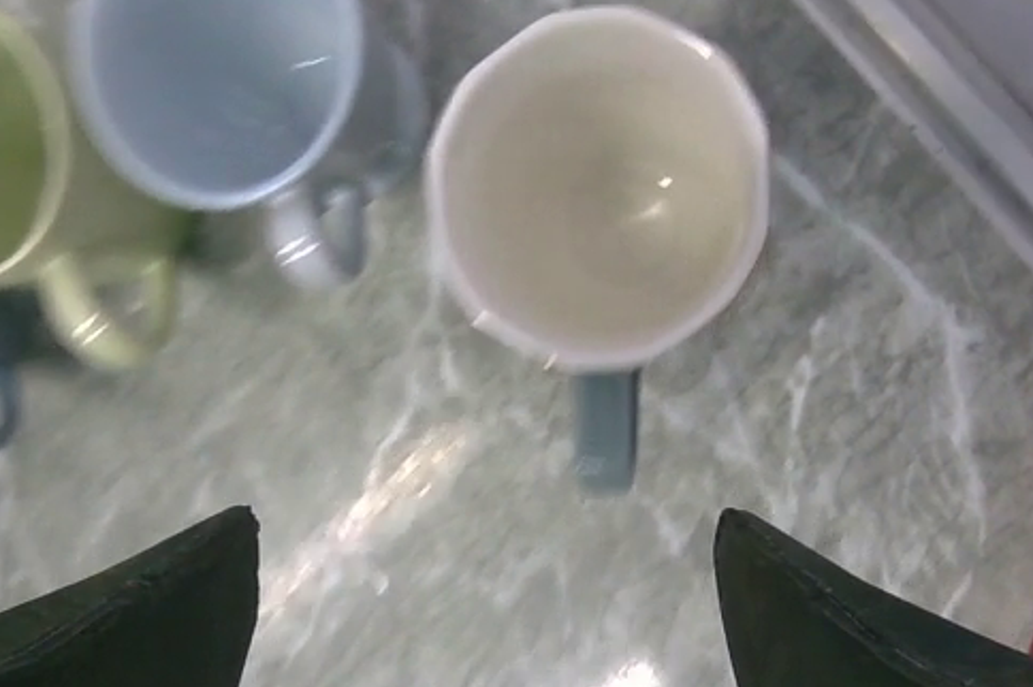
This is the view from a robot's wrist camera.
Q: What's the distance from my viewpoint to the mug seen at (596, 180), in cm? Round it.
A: 31 centimeters.
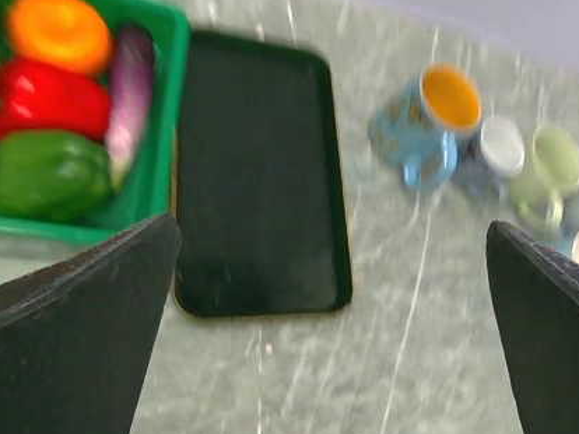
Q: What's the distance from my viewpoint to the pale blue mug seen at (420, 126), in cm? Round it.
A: 60 centimeters.
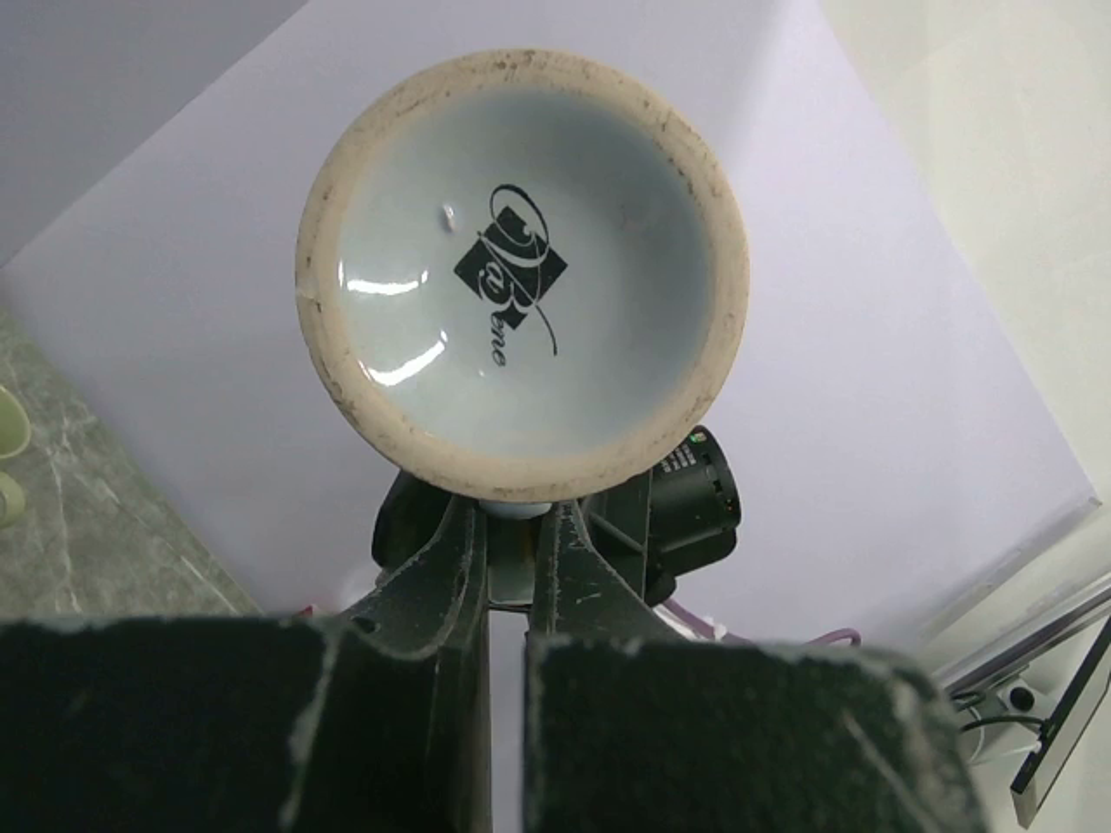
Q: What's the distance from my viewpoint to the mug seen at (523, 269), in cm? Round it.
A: 11 centimeters.
